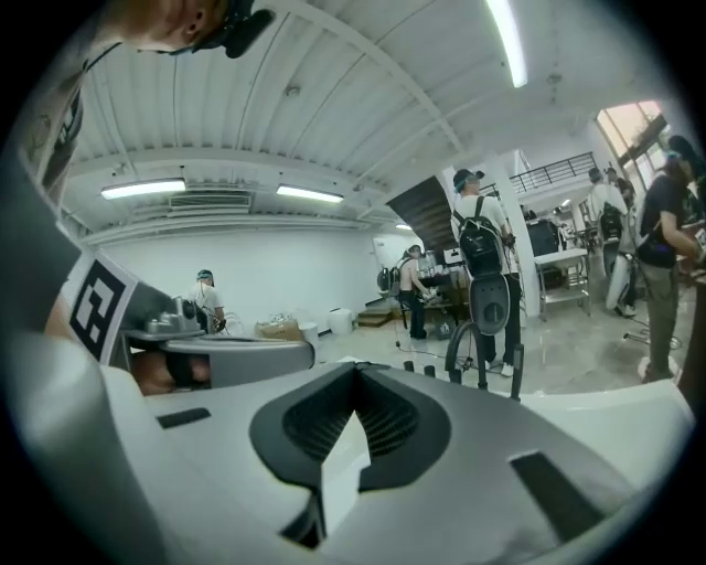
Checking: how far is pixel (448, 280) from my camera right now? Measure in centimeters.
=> Roughly 215.7 cm from the viewpoint.
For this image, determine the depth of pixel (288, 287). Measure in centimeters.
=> About 320.4 cm.
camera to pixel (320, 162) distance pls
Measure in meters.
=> The camera is 2.103 m from pixel (320, 162).
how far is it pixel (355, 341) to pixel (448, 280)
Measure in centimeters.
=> approx 178.6 cm
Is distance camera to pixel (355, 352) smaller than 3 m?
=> yep
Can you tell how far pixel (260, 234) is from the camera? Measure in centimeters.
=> Close to 299.0 cm.
